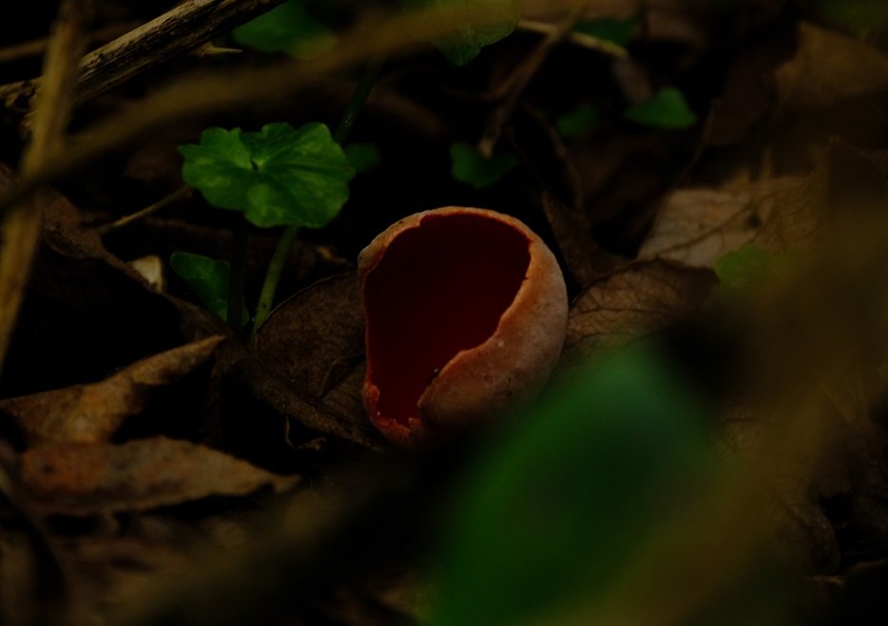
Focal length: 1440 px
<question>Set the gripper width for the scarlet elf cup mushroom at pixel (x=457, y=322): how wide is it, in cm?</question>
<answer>3.4 cm</answer>
